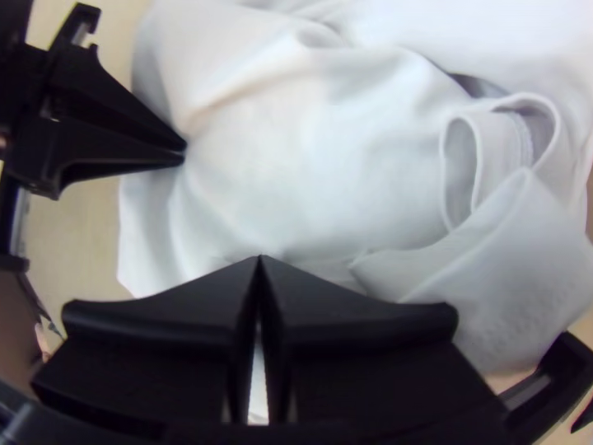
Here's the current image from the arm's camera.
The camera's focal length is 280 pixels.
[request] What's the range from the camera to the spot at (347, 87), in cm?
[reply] Roughly 10.2 centimetres
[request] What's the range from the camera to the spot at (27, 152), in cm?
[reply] Roughly 7.9 centimetres
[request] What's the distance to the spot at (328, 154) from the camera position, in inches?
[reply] Roughly 4.4 inches
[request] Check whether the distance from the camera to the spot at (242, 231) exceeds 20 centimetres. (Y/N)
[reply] N
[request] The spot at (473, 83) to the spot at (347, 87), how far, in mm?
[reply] Roughly 52 millimetres
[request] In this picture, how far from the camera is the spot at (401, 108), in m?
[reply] Roughly 0.094 metres
